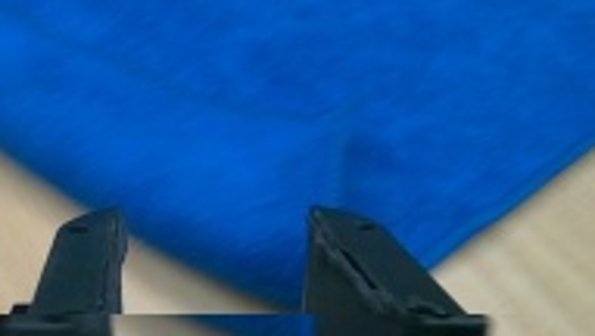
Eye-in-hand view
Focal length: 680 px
Q: If I'm looking through this camera, how far away is point (219, 63) in cm? Number only.
A: 23.6
Q: How far is the cloth at pixel (232, 29) from me, looking through this camera in cm? Number only.
A: 24.9
Q: What is the depth value of point (390, 290) in cm? Number only.
A: 7.9
Q: Can you tell me which is farther away, point (60, 138) or point (387, 154)?
A: point (387, 154)
Q: From this vantage point, how far off is point (387, 107) in cm? Number only.
A: 23.8
Q: When you look at this photo, can you tell me which of the two, point (462, 203) or point (278, 234), is positioned farther away from the camera that took it?
A: point (462, 203)
